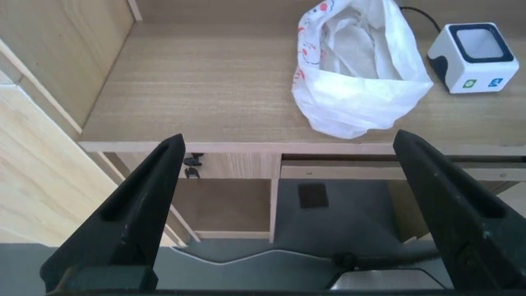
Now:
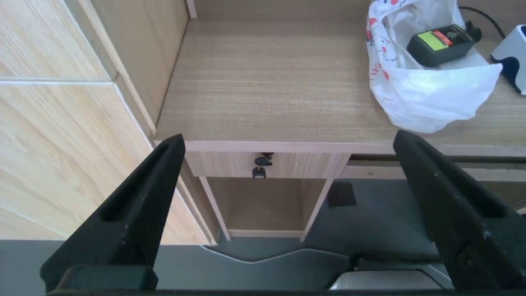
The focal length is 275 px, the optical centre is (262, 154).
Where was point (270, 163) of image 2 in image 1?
[200, 163]
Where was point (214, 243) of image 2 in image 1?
[184, 245]
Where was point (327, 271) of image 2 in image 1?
[295, 272]
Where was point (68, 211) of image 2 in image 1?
[23, 214]
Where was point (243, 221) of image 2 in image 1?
[210, 222]
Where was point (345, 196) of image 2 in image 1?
[318, 197]
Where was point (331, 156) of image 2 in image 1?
[262, 156]
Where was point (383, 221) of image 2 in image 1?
[354, 222]
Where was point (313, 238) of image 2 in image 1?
[282, 239]
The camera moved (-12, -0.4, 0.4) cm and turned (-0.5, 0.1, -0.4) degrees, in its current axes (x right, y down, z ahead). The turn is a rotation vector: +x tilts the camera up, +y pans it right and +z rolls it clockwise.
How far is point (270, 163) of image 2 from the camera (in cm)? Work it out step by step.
Match in image 1: (200, 163)
Lens distortion: small
Without the rotation = (200, 163) rotated by (0.5, -0.1, 0.4) degrees = (199, 160)
Shift in x = 199 - 270 = -71 px
Pixels from centre = 199 - 262 = -63 px
Depth = (focal length * move right - pixels from centre * move ahead) / shift = (275 * (-12) - (-63) * 0.4) / (-71) = (-3300 - (-25.2)) / (-71) = -3274.8 / (-71) = 46.1 cm
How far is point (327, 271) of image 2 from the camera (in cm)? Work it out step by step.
Match in image 1: (295, 272)
Lens distortion: small
Without the rotation = (295, 272) rotated by (0.5, -0.1, 0.4) degrees = (294, 269)
Shift in x = 294 - 327 = -33 px
Pixels from centre = 294 - 262 = 32 px
Depth = (focal length * move right - pixels from centre * move ahead) / shift = (275 * (-12) - 32 * 0.4) / (-33) = (-3300 - 12.8) / (-33) = -3312.8 / (-33) = 100.4 cm
